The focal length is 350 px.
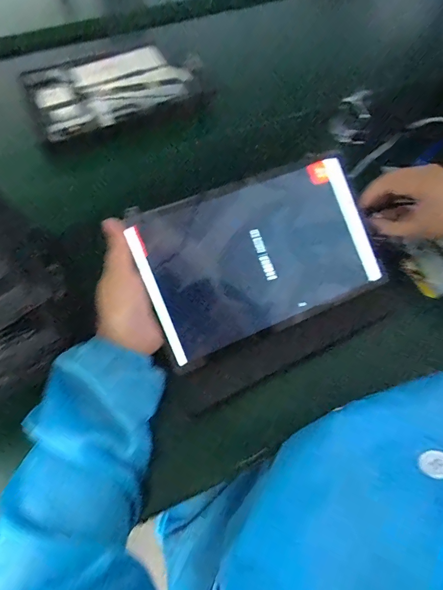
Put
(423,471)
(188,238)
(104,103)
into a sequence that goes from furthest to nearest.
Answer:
(104,103), (188,238), (423,471)

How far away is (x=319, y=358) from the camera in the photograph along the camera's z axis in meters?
0.358

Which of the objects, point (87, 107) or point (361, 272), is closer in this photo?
point (361, 272)

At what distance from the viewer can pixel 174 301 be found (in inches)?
12.84

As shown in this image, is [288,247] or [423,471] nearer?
[423,471]

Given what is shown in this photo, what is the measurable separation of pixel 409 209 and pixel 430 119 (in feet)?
0.681

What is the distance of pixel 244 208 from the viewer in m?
0.341

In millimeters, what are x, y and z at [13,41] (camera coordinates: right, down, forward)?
(-374, -458, 629)

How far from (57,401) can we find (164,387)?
88 mm

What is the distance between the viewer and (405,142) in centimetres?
52.0

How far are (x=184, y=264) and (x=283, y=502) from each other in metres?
0.213

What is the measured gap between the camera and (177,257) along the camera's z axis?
333 millimetres

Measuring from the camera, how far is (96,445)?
250mm

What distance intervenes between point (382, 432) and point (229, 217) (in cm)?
22.5

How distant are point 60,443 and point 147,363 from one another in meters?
0.087

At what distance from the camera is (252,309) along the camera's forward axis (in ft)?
1.117

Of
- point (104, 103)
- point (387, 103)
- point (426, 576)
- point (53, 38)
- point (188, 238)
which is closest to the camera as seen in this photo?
point (426, 576)

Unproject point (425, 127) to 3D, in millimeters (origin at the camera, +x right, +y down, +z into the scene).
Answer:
(286, -235, 489)

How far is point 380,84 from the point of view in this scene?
42.3 centimetres

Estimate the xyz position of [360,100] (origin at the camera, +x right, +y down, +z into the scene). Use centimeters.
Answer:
(18.2, -25.4, 45.5)

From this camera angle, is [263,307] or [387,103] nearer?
[263,307]

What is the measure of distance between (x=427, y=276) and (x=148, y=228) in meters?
0.310

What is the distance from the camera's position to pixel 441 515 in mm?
192
